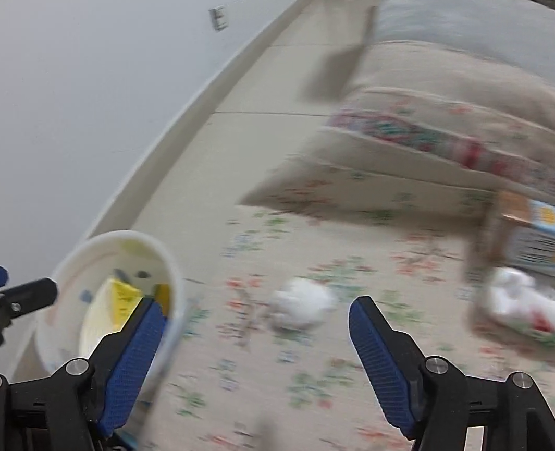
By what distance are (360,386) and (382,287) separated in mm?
77

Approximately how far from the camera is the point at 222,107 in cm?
104.6

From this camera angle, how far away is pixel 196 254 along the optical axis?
0.68 metres

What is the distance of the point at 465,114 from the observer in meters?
0.20

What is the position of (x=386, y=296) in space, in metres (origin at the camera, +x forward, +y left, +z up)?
(0.230, -0.083, -0.054)

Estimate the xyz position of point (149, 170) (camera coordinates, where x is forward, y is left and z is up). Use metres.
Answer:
(0.804, 0.342, 0.147)

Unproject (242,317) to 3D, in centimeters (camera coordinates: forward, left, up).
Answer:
(23.8, 2.6, -7.1)

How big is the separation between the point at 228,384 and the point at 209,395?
0.02 metres

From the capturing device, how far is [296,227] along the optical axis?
280 millimetres

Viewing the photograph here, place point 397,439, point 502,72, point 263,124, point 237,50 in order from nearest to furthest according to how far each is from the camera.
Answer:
point 397,439
point 502,72
point 263,124
point 237,50

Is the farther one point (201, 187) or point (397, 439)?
point (201, 187)

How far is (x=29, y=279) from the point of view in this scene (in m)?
0.51

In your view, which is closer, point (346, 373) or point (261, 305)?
point (346, 373)

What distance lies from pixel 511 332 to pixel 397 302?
3.94 inches

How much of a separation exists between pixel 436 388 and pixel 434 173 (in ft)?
0.63

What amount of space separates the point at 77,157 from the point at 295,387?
648mm

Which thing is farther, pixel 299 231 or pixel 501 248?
pixel 299 231

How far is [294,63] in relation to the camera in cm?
118.3

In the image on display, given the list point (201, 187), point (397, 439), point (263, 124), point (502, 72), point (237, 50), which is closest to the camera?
point (397, 439)

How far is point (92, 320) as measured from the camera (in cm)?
33.2

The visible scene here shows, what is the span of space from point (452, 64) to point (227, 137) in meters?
0.79

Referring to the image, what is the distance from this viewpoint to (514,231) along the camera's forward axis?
0.19 meters

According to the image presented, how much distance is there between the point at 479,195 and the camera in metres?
0.22
